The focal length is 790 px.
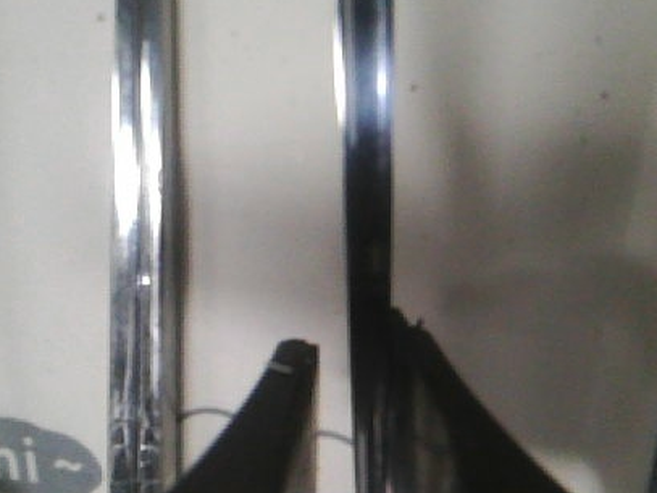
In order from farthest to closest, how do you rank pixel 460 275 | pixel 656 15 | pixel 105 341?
pixel 105 341 > pixel 460 275 > pixel 656 15

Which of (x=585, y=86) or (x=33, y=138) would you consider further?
(x=33, y=138)

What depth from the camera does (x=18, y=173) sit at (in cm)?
14.8

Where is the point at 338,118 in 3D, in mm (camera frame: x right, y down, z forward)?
(2, -21, 129)

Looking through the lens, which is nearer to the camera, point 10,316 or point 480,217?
point 480,217

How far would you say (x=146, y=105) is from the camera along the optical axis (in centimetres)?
13.5

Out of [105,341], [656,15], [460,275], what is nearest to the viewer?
[656,15]

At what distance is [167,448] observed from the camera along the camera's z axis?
0.517ft

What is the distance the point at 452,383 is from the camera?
0.098 m

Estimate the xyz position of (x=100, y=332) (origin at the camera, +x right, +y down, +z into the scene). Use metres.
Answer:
(-0.043, 0.016, 0.154)

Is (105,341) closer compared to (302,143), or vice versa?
(302,143)

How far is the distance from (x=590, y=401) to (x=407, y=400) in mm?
50

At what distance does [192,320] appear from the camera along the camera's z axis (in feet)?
0.489

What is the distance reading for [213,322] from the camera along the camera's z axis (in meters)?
0.148

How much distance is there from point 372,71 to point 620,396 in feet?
0.226

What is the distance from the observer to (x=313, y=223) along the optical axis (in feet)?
0.448

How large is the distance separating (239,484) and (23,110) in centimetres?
9.3

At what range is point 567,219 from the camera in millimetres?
125

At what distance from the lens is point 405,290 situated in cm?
13.6

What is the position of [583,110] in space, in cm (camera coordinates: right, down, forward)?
(3.9, -2.1, 11.9)

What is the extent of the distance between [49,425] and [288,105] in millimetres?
83

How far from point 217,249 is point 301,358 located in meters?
0.043

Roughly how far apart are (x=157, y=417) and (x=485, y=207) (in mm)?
75
